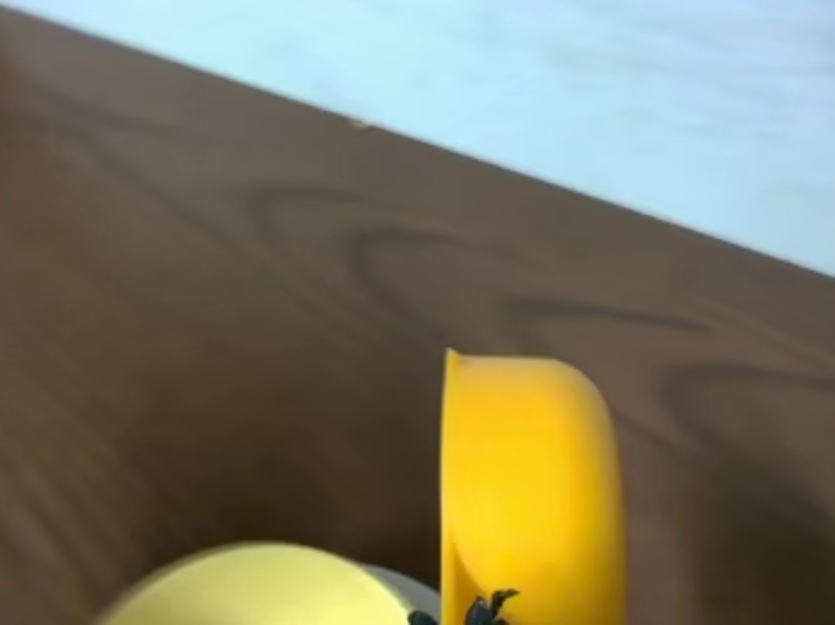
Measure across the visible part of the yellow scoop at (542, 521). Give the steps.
Real size: about 2.9 cm
Opposite edges: (442, 521), (621, 521)
Size in pixels = 621 - 442 = 179 px
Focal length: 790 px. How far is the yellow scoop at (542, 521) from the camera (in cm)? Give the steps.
Distance from the camera = focal length * real size / size in pixels = 790 * 2.9 / 179 = 12.8 cm
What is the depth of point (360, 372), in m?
0.403
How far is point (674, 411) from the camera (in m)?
0.363
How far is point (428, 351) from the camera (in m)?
0.406
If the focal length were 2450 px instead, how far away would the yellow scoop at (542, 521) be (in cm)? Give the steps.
Distance from the camera = focal length * real size / size in pixels = 2450 * 2.9 / 179 = 39.7 cm
